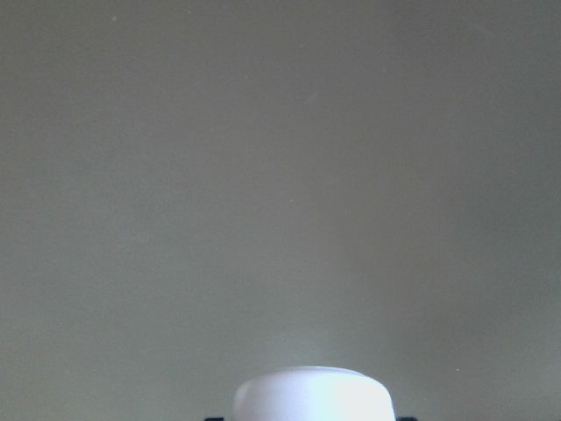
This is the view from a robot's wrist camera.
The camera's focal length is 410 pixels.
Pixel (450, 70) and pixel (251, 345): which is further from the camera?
pixel (251, 345)
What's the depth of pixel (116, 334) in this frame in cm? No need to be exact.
38 cm
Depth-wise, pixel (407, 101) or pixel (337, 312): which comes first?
pixel (407, 101)
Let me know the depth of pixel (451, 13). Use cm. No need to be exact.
18 cm
